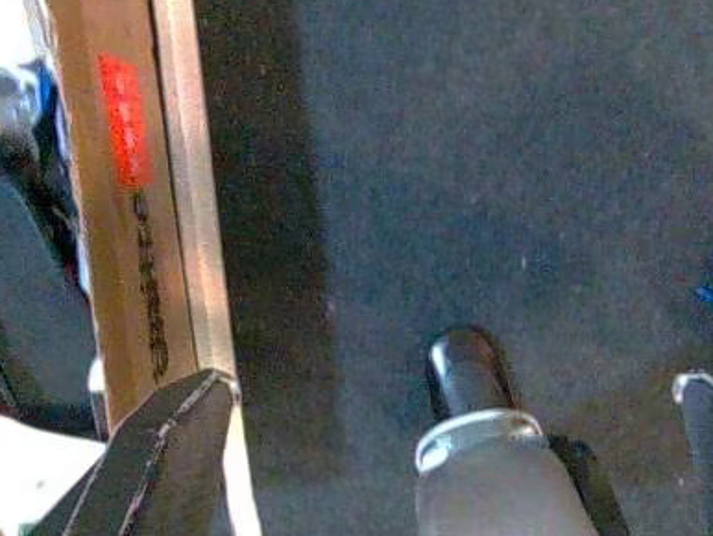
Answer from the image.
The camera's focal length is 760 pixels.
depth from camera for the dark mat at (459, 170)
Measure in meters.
about 0.644 meters
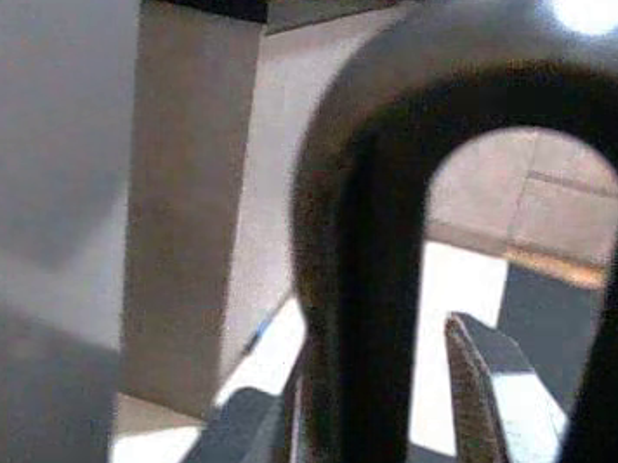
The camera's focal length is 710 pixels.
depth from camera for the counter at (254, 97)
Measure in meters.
about 1.060 meters
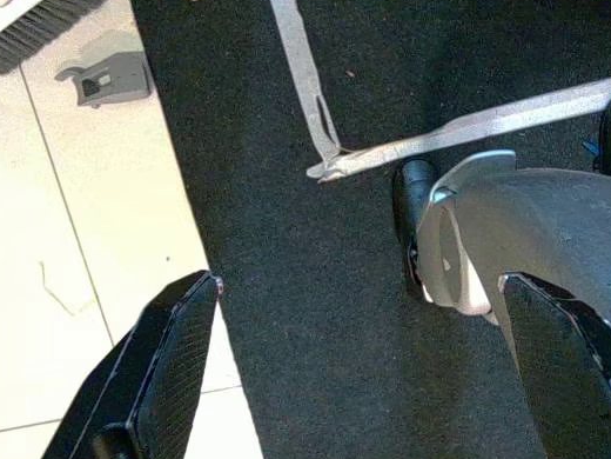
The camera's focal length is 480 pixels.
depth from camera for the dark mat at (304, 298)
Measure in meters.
about 0.678 meters
